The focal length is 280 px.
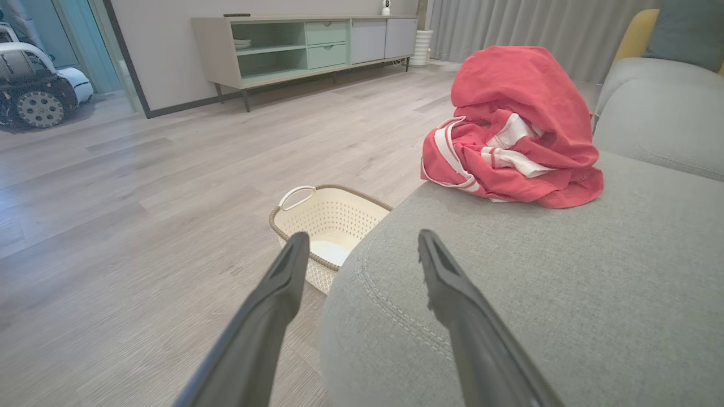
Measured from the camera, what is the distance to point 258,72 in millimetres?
1873

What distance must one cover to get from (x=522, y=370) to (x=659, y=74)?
185.0cm

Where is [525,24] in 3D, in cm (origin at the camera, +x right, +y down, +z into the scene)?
(180.6, -211.6, 296.1)

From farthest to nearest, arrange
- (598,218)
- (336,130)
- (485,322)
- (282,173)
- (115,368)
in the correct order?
(336,130), (282,173), (115,368), (598,218), (485,322)

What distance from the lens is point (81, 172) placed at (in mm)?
1114

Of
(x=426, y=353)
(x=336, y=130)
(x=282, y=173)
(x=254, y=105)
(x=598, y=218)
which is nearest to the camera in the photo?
(x=426, y=353)

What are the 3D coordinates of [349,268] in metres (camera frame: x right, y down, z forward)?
(-0.013, 0.055, 0.288)

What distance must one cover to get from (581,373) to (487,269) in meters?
0.094

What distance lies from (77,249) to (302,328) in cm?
72.1

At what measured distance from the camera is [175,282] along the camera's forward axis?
66.9 cm

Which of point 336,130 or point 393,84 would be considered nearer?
point 336,130

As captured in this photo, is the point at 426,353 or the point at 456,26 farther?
the point at 456,26

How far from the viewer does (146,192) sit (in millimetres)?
996

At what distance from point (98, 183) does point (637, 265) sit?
1509 millimetres

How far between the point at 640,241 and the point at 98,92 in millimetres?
3295

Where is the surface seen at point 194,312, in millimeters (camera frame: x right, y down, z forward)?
(-371, 217, 606)

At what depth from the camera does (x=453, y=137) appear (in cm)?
36.6

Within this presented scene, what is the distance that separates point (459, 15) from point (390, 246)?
4070 mm

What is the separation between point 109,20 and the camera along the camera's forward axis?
130.3 cm

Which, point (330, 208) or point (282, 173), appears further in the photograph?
point (282, 173)

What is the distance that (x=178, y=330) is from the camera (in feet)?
1.871

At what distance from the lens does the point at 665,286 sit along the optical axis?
0.210 metres

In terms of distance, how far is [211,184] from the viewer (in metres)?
1.043
